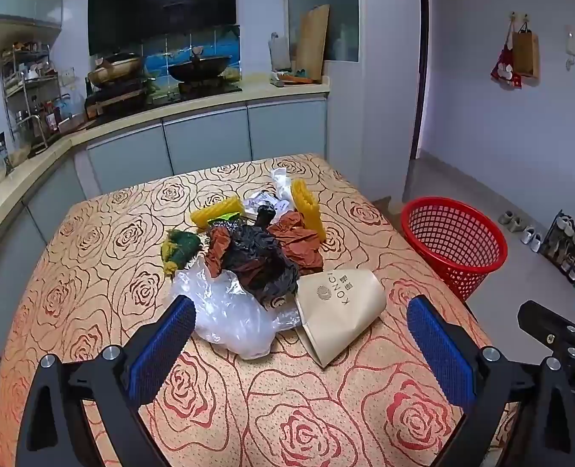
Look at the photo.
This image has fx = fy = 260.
Seen from the camera, the spot at pixel 341,292 lies at a depth of 0.246 metres.
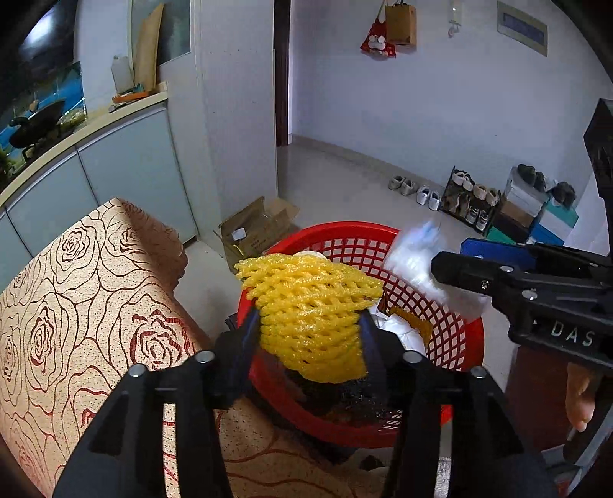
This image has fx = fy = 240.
Seen from the camera, the spot at pixel 284,171 lies at a depth of 1.737 metres.
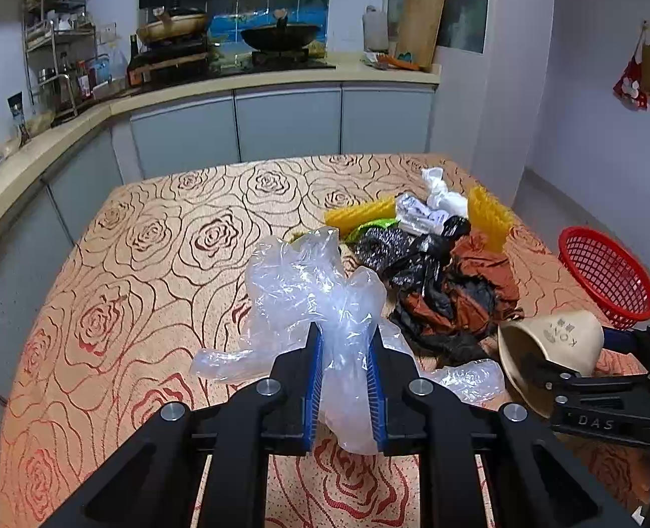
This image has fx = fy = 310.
Seen from the camera, the spot at pixel 297,115 lies at a depth of 0.955 metres.
